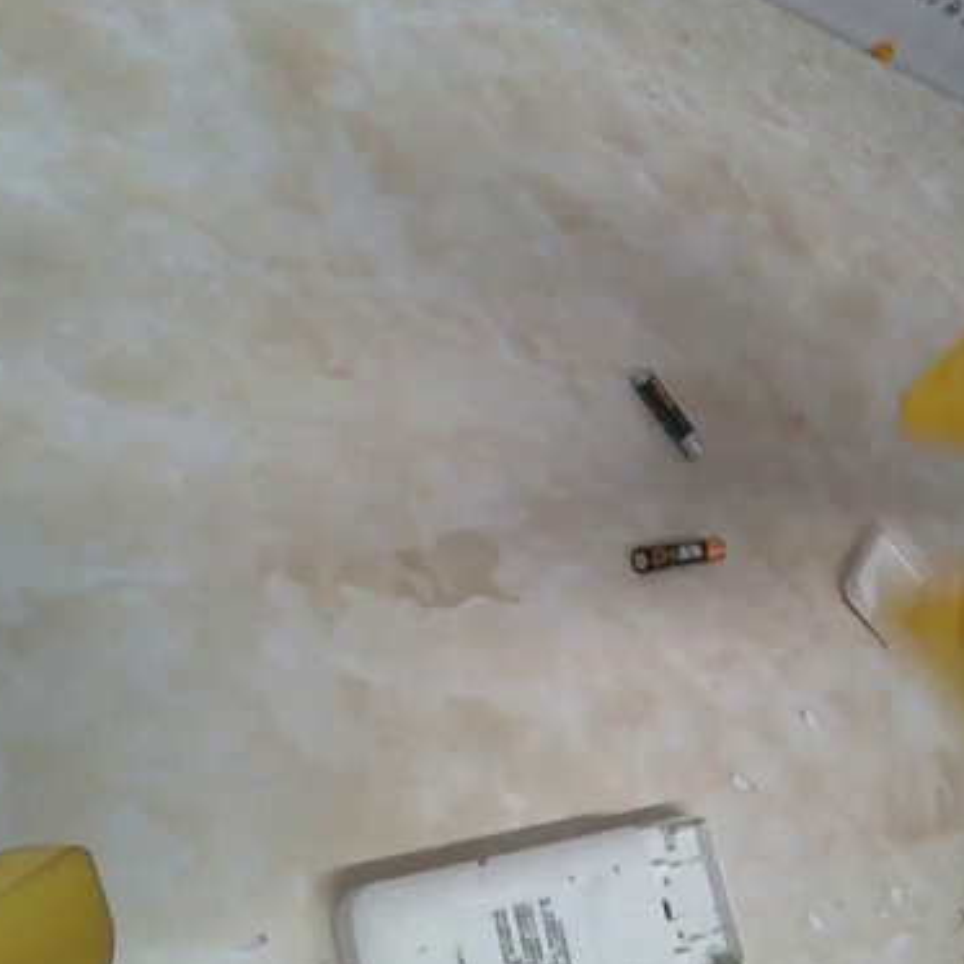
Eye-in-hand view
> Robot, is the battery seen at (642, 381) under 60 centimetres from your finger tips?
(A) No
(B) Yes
(B) Yes
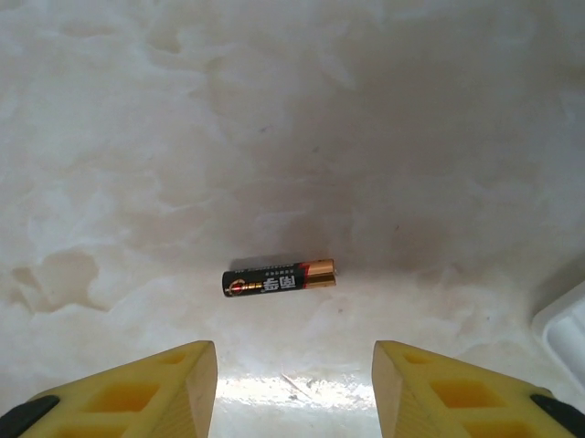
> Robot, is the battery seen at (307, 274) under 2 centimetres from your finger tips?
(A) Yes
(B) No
(B) No
